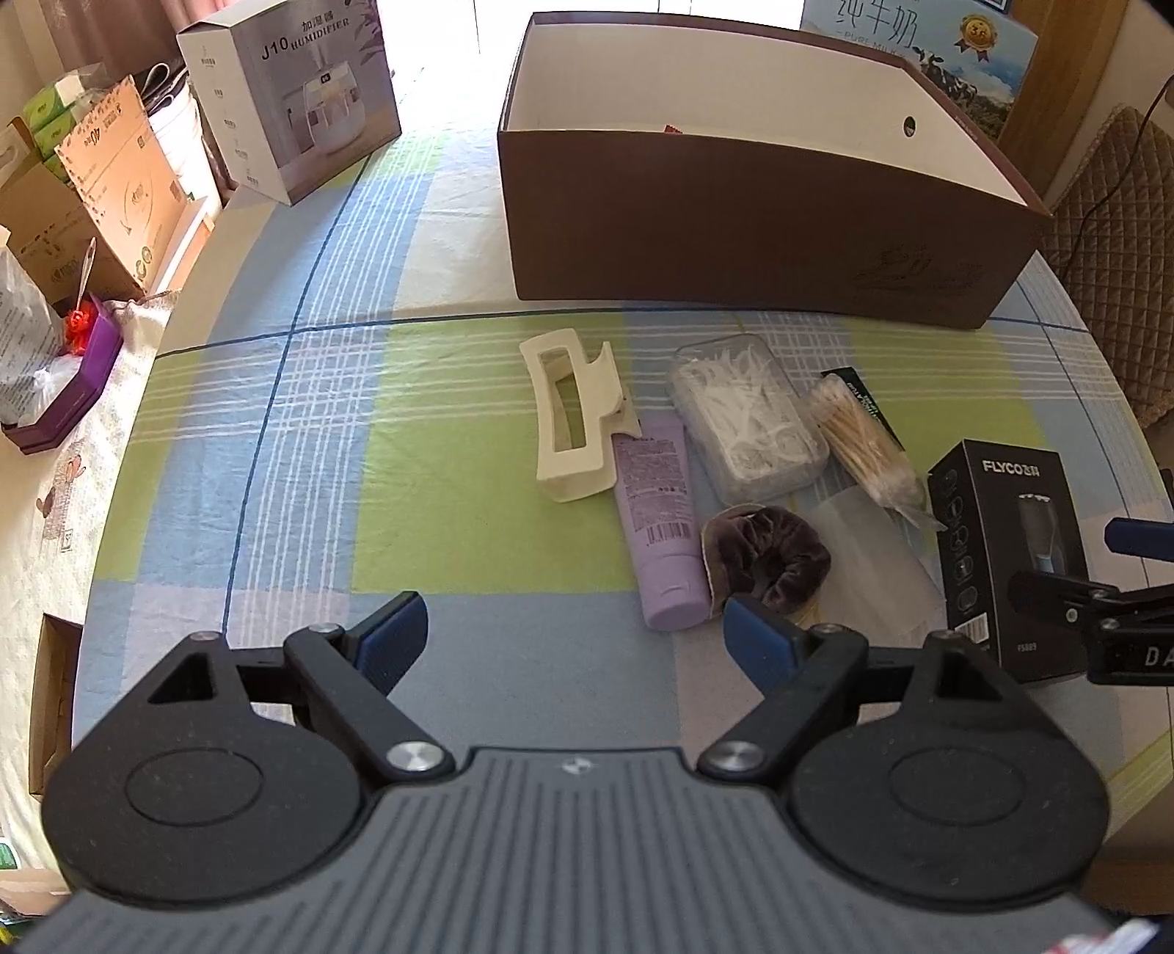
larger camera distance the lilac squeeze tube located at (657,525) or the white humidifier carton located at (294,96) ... the white humidifier carton
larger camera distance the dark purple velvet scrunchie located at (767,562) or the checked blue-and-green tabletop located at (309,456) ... the checked blue-and-green tabletop
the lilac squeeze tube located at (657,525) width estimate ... 3.2 centimetres
